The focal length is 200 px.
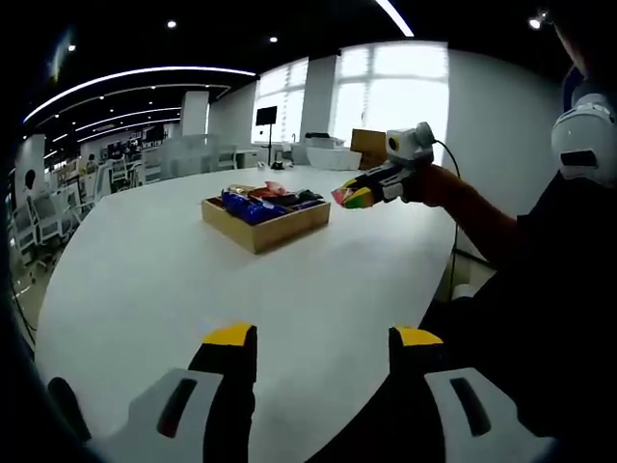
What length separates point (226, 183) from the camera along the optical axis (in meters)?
0.73

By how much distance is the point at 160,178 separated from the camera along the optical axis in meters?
1.00

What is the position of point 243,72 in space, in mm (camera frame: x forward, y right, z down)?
(3041, -1619, -3421)

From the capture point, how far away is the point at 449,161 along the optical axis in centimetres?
184.1

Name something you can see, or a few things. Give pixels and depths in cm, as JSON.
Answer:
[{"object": "wooden tray", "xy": [263, 231], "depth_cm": 30.1}, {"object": "white table", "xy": [154, 280], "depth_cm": 20.3}]

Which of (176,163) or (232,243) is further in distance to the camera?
(176,163)

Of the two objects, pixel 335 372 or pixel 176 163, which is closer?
pixel 335 372

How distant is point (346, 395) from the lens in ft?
0.40

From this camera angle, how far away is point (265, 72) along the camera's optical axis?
10.819 feet

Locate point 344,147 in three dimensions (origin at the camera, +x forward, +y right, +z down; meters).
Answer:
(2.632, 0.348, -1.216)

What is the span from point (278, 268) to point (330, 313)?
103mm

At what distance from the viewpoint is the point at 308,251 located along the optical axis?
0.33 metres

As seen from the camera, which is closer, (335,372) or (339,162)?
(335,372)

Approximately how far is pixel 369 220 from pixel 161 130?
637.1cm

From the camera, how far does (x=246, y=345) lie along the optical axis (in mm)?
85

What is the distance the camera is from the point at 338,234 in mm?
394

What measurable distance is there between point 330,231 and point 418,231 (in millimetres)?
233
